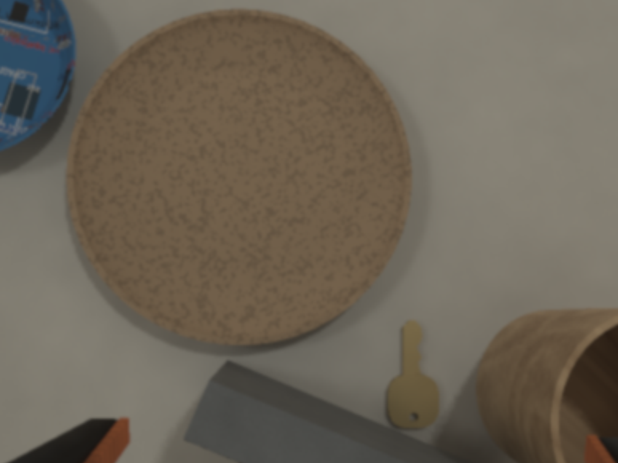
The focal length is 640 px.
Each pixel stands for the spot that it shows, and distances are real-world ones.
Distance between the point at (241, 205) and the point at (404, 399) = 4.4 inches
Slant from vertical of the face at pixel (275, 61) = 71°
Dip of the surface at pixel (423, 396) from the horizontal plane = 0°
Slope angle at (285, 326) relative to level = 36°
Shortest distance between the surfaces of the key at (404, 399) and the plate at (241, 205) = 1.0 inches
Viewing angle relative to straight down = 7°
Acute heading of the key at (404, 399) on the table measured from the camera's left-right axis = 90°
